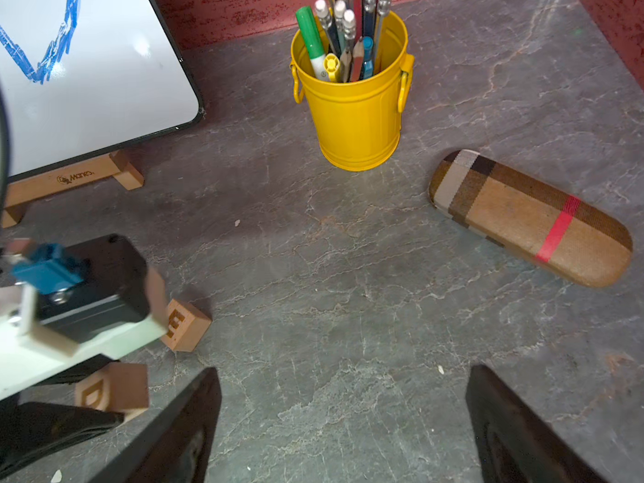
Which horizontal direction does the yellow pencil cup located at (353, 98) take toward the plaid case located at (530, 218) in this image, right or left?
Right
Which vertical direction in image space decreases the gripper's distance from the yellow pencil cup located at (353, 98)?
Up
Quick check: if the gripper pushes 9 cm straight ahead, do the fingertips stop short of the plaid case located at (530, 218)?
Yes
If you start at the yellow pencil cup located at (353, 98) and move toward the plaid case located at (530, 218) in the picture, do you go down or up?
Down
